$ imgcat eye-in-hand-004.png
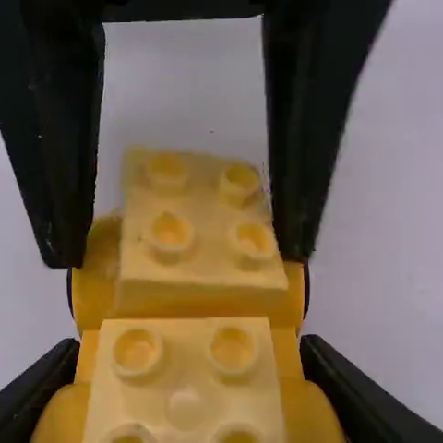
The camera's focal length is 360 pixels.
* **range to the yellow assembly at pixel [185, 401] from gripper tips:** 0.03 metres
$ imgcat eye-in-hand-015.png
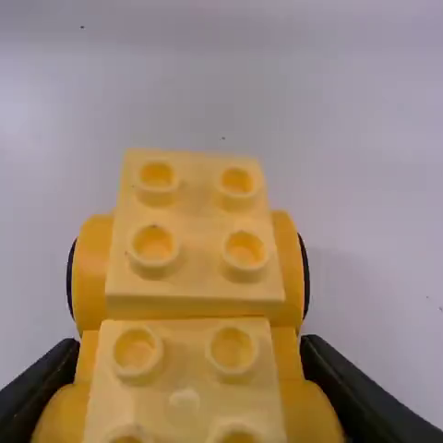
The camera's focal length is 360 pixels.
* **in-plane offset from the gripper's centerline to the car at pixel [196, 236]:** 0.00 metres right, then 0.04 metres up
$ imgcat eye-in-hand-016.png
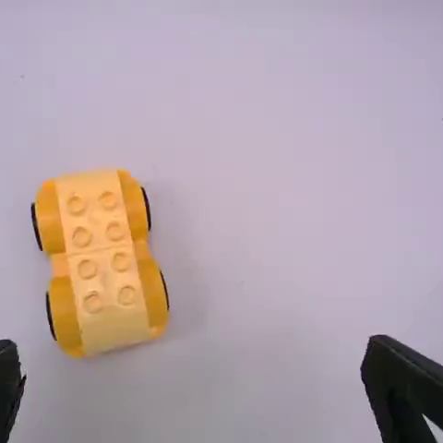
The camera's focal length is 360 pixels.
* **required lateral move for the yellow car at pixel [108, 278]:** left
